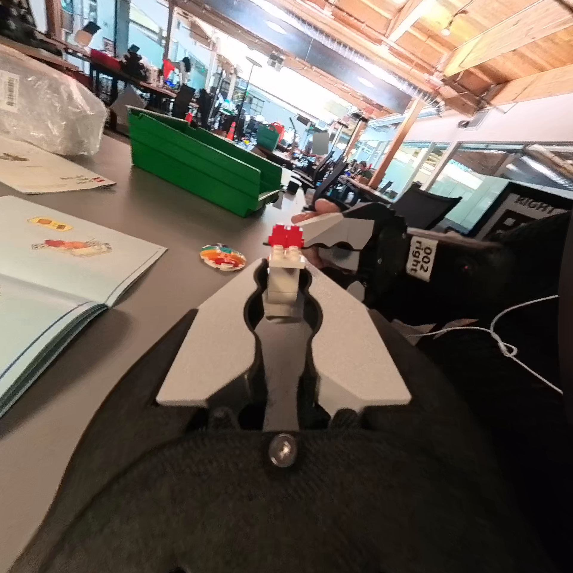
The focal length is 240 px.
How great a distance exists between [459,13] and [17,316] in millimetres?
6020

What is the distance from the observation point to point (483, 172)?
4.83 m

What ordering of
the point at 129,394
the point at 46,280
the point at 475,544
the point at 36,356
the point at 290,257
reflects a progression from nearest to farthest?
the point at 475,544 < the point at 129,394 < the point at 290,257 < the point at 36,356 < the point at 46,280

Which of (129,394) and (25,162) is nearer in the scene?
(129,394)

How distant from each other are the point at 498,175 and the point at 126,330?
641.4 cm

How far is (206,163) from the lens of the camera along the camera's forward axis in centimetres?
46.6

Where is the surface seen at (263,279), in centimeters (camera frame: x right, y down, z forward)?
(-1.2, -0.3, 12.2)

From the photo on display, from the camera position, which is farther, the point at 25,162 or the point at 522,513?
the point at 25,162

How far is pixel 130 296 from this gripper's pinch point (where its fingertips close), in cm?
16.5

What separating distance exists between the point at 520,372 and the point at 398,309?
137mm

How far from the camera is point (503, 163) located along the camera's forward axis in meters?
4.53

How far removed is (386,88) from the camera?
4944 millimetres

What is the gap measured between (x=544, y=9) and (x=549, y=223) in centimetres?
495.8

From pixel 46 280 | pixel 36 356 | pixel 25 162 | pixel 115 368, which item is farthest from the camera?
pixel 25 162

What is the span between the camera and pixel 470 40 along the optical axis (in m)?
4.05

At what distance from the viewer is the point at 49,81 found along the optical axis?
1.125ft

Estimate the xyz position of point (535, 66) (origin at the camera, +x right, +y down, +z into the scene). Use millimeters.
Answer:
(3983, -3525, 3845)

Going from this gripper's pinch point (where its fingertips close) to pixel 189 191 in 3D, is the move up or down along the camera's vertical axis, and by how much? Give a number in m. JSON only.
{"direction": "up", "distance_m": 0.188}

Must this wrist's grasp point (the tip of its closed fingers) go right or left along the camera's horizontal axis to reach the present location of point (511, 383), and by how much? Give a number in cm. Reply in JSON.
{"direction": "right", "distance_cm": 20.4}

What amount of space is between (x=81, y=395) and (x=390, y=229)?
26.0 centimetres

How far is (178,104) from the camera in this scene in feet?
12.09

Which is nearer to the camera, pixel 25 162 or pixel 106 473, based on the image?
pixel 106 473

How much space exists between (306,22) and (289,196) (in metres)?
4.98

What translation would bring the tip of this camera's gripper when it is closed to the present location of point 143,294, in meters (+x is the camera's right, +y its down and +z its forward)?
(-0.139, 0.023, 0.081)

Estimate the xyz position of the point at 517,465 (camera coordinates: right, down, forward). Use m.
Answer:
(0.180, 0.139, 0.187)

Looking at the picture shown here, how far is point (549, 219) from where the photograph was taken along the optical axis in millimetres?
276

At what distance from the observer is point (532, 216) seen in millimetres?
659
